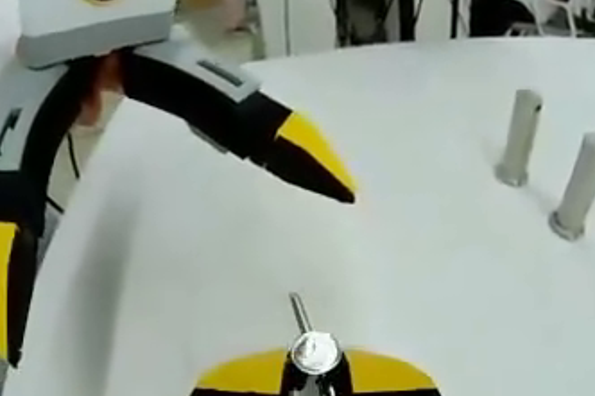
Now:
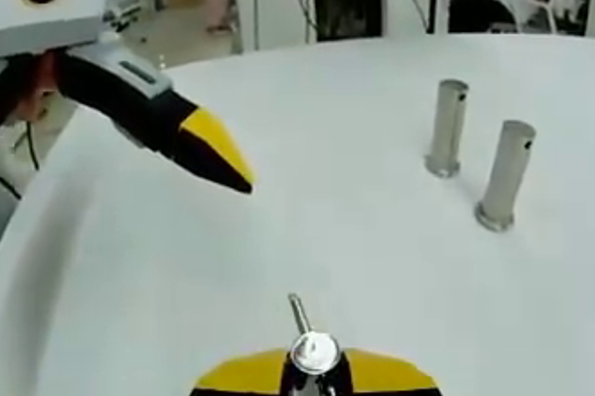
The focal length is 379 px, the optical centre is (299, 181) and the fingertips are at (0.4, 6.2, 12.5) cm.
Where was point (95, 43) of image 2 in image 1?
[166, 41]
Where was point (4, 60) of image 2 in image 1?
[64, 65]
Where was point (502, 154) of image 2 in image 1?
[581, 166]
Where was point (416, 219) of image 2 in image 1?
[497, 229]
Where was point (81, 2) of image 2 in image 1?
out of view
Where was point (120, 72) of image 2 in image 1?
[200, 73]
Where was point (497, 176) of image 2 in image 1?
[574, 186]
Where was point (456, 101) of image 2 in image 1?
[532, 112]
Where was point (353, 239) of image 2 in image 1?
[441, 250]
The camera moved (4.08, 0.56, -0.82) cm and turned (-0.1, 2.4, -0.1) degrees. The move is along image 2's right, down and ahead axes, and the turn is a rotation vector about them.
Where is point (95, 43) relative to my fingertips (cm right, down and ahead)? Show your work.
Match in image 1: (166, 41)
Lens distortion: too large to triangulate
Depth by eye ≈ 18.4 cm
Right of the camera ≈ -11.7 cm
Down from the camera ≈ -7.9 cm
Offset = (right, down, depth) - fingertips = (-11.7, -7.9, 18.4) - (0.4, 6.2, 12.5) = (-12.1, -14.1, 5.9) cm
Would closing now pinch that exact spot? no
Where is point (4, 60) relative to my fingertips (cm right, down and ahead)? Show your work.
Match in image 1: (64, 65)
Lens distortion: too large to triangulate
Depth by eye ≈ 14.5 cm
Right of the camera ≈ -15.4 cm
Down from the camera ≈ -6.4 cm
Offset = (right, down, depth) - fingertips = (-15.4, -6.4, 14.5) - (0.4, 6.2, 12.5) = (-15.8, -12.6, 2.0) cm
Would closing now pinch that exact spot? no
